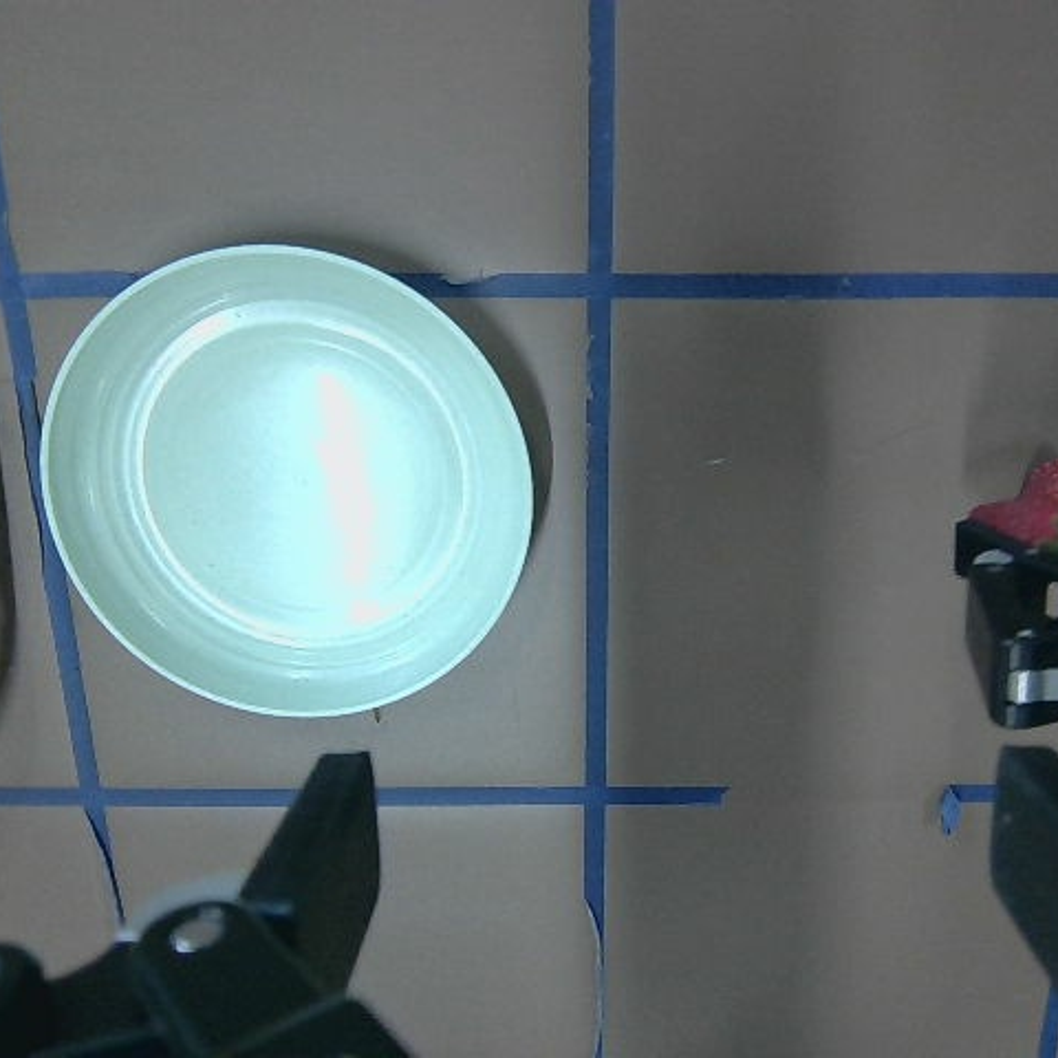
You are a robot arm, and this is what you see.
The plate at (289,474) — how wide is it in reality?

Somewhere near 19.7 cm.

